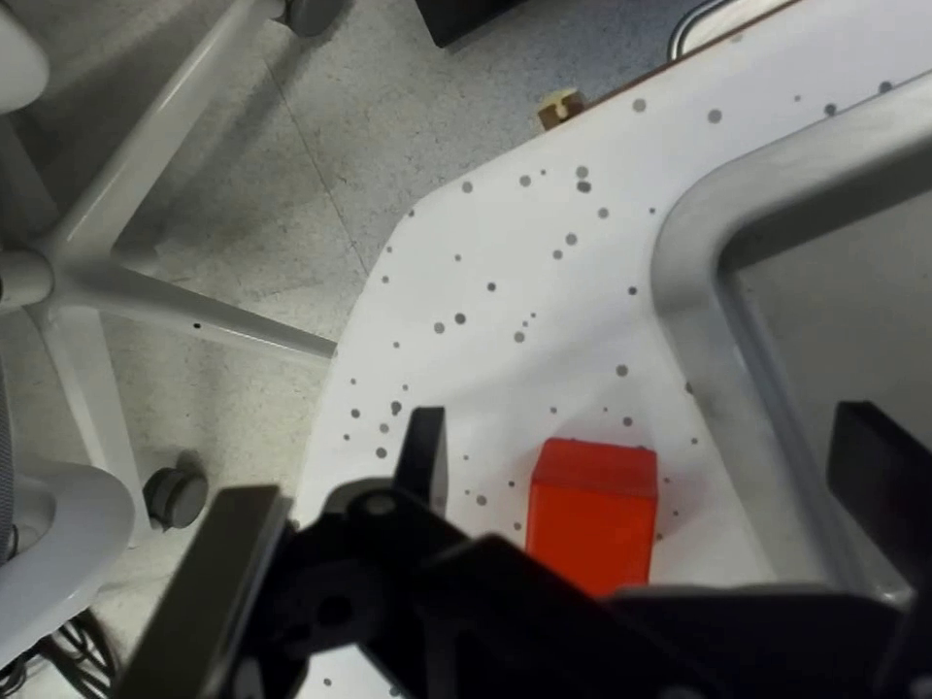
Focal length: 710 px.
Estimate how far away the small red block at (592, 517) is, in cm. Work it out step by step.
Actual size ≈ 2.8 cm
Edge pixels: (527, 510), (656, 524)
Size in the image = √((656 − 527)² + (524 − 510)²) = 130 px
Distance from the camera = focal length × actual size ÷ size in the image = 710 × 2.8 ÷ 130 = 15.3 cm
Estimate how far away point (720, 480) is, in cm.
17.7
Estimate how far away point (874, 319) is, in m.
0.23
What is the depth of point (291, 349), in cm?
66.8
